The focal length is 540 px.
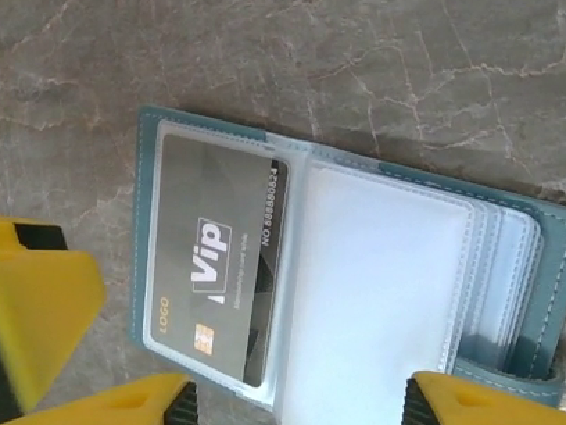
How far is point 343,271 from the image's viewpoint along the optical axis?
0.166 metres

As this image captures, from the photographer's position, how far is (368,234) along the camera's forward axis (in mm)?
158

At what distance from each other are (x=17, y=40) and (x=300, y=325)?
0.673 feet

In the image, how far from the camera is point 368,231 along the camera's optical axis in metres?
0.158

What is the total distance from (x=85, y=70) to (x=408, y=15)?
0.504 feet

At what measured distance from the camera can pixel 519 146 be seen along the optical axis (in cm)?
13.9

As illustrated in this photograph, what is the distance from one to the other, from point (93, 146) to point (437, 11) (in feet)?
0.542

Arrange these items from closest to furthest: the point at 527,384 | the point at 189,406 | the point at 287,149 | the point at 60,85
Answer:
the point at 189,406
the point at 527,384
the point at 287,149
the point at 60,85

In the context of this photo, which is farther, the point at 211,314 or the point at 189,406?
the point at 211,314

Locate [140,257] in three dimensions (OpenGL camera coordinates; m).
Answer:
(-0.058, -0.018, -0.225)

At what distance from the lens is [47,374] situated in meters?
0.128

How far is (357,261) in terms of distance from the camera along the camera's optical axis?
16.2 cm

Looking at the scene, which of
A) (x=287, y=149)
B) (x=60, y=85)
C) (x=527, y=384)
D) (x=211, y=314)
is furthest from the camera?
(x=60, y=85)

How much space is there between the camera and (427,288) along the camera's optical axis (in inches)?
5.86

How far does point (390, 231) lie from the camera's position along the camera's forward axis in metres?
0.154

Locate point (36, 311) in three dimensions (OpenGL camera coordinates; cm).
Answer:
(-5.6, -2.3, -12.6)

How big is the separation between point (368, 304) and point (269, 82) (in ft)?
0.263

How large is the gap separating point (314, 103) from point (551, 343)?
0.321ft

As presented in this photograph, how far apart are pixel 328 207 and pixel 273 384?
0.072m

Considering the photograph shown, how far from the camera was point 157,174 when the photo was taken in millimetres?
210

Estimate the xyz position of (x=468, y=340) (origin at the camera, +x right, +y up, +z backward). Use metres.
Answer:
(0.050, -0.035, -0.147)

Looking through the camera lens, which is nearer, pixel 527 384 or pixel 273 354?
pixel 527 384

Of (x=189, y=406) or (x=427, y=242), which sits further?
(x=427, y=242)
